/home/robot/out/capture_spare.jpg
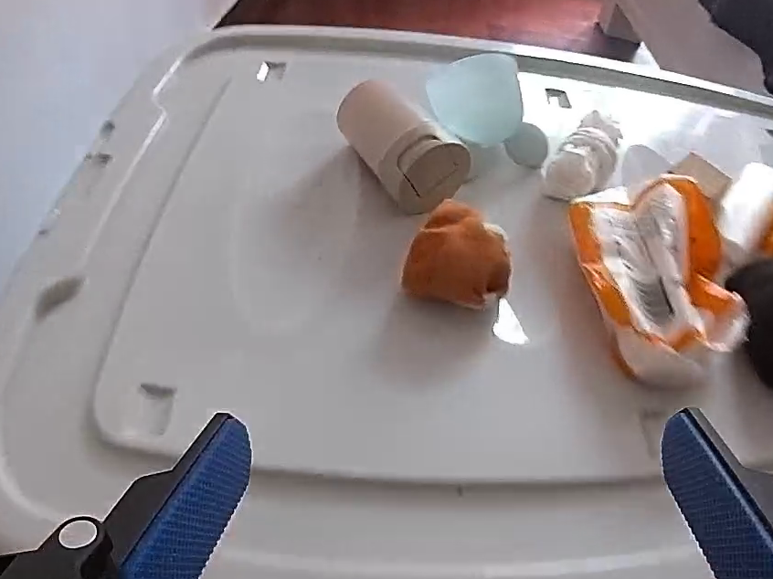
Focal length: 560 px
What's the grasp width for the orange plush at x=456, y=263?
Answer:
Something like 4.7 cm.
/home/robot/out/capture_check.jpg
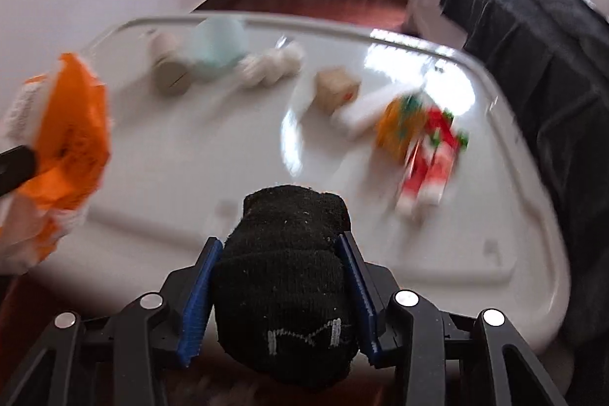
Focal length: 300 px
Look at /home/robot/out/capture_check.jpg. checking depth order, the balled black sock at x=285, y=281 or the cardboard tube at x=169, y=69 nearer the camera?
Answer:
Should be the balled black sock.
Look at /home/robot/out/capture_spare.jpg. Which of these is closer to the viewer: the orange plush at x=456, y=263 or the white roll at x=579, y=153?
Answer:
The orange plush is nearer the lens.
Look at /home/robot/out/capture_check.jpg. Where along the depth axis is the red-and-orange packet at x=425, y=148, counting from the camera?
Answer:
The depth is 24.9 cm.
